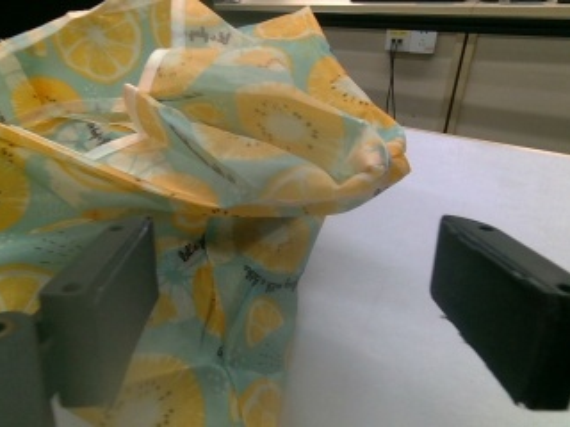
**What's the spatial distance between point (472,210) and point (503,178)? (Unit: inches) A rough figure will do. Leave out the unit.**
3

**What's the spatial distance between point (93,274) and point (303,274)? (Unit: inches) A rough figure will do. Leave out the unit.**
8

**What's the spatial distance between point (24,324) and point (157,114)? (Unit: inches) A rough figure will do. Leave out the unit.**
4

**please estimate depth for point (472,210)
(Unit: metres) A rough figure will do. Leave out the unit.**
0.34

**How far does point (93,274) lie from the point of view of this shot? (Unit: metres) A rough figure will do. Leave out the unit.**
0.07

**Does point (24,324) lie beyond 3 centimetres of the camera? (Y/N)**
Y

